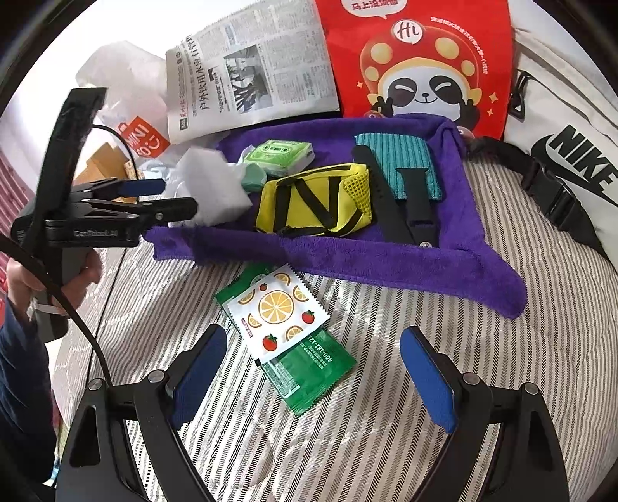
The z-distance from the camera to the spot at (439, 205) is 19.3 cm.
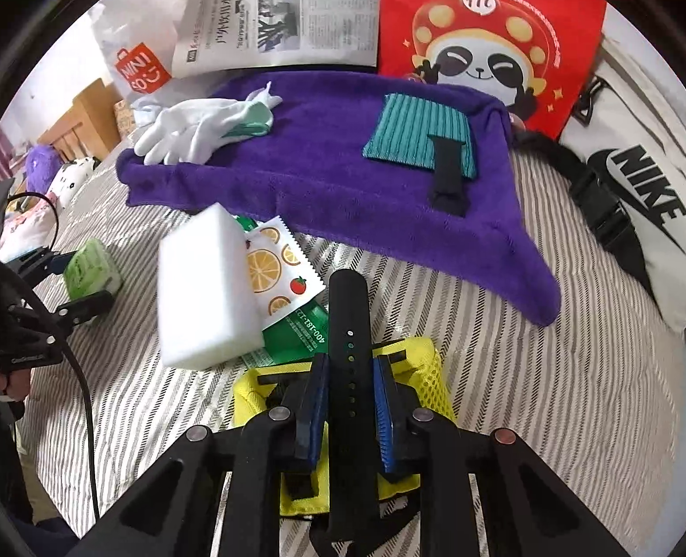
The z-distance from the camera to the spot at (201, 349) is 10.2 cm.
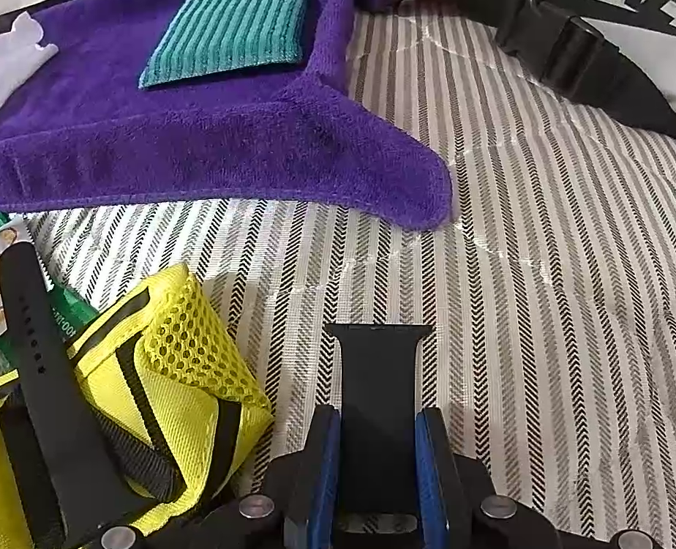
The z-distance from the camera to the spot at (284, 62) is 21.8 cm.
